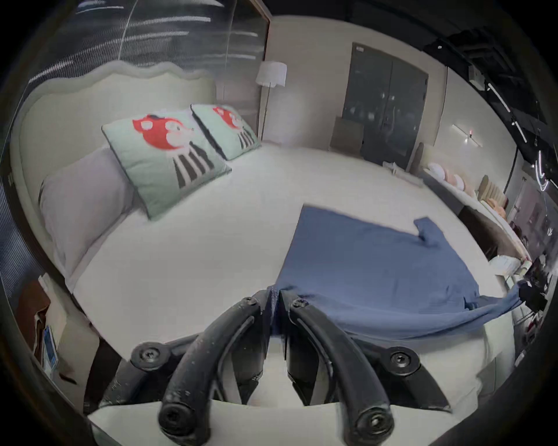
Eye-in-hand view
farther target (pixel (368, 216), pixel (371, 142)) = pixel (371, 142)
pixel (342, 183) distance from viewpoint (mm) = 701
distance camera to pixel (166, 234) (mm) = 353
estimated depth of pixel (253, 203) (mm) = 497
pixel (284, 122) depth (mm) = 2431
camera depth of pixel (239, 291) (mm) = 268
